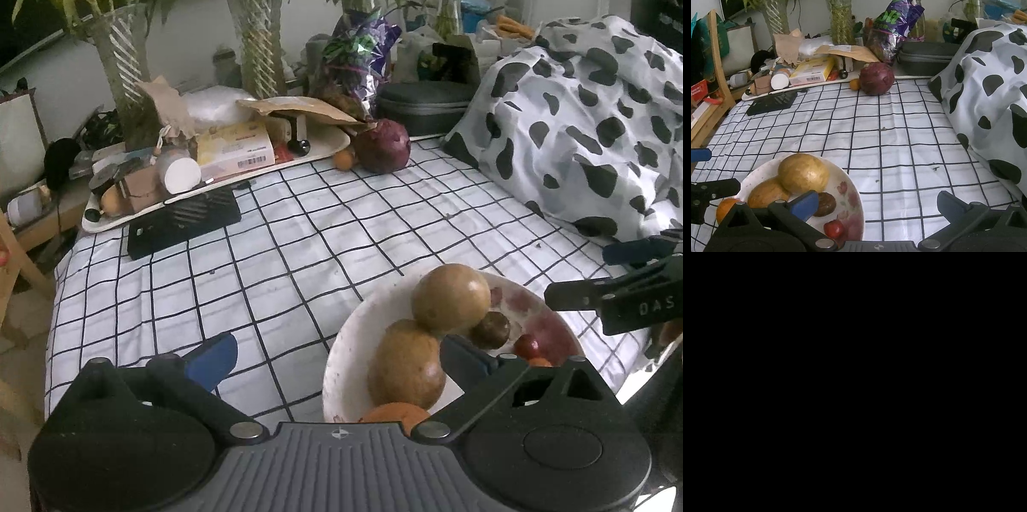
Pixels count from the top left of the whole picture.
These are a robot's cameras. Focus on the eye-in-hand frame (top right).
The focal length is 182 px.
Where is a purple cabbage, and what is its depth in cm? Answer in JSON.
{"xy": [877, 81], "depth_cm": 35.0}
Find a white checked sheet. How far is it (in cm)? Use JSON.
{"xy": [893, 134], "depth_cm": 30.1}
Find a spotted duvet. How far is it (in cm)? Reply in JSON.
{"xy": [1013, 89], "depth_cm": 25.2}
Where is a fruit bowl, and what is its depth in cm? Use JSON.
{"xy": [852, 188], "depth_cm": 20.5}
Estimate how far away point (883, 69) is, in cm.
35.0
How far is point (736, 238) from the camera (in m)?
0.047
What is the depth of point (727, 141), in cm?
33.1
